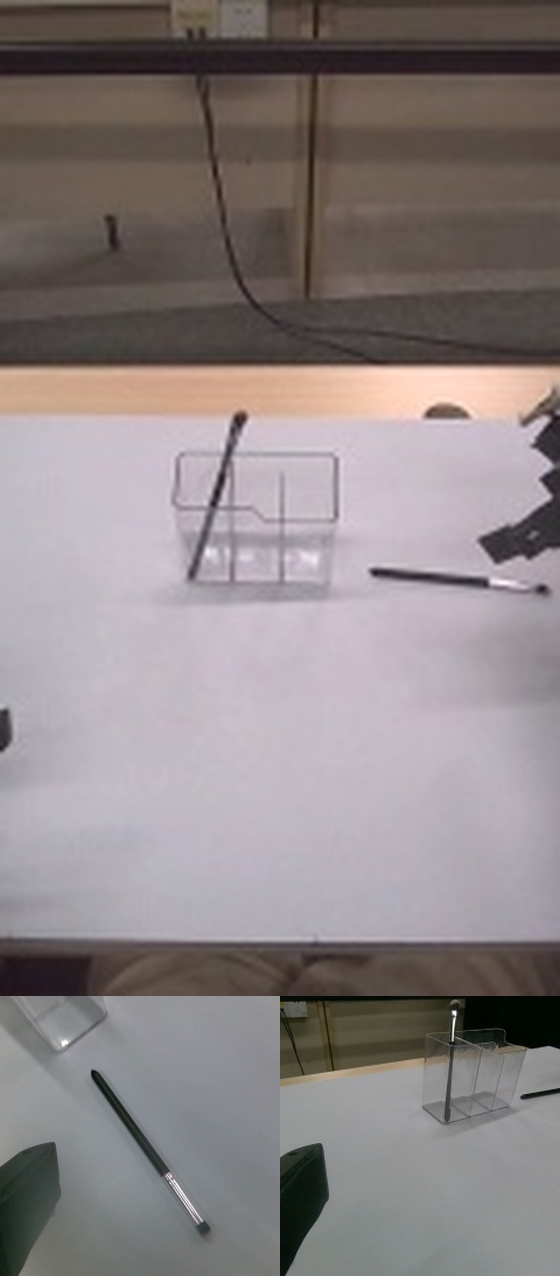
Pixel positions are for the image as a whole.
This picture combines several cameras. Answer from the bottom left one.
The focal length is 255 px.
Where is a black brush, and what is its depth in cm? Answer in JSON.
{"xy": [148, 1151], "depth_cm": 18.8}
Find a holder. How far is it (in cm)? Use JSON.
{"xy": [62, 1019], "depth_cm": 21.9}
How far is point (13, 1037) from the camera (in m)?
0.221
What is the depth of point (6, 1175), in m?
0.068
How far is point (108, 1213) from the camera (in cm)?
18.2
